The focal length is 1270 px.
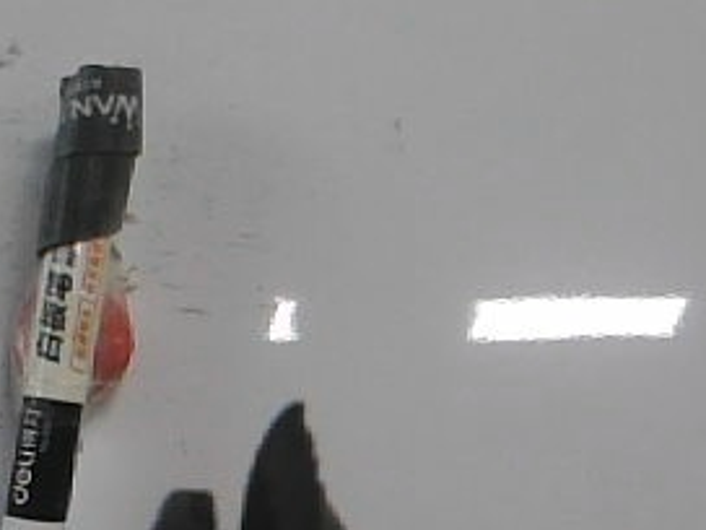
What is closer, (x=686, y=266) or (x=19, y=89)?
(x=19, y=89)

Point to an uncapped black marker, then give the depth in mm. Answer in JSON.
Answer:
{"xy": [63, 346], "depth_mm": 294}

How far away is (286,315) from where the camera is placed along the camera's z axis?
332 mm

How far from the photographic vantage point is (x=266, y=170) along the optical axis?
13.17 inches

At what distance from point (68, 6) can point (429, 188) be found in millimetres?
106

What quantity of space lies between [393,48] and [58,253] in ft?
0.355

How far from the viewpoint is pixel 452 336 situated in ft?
1.111

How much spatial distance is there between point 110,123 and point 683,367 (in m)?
0.165

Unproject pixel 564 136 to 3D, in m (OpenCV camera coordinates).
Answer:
(0.056, -0.034, 0.349)

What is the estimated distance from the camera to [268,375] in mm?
329

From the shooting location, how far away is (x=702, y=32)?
1.171 ft

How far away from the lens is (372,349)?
0.335m

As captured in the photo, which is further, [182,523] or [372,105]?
[372,105]

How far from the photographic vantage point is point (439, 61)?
34.5 cm

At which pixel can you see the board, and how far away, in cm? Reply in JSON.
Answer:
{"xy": [665, 32], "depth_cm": 35.5}

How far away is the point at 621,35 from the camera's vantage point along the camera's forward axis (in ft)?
1.160

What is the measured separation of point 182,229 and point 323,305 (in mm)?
42

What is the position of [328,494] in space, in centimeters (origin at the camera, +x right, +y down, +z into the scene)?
(-0.7, 6.0, 33.4)

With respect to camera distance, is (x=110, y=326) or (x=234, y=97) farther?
(x=234, y=97)
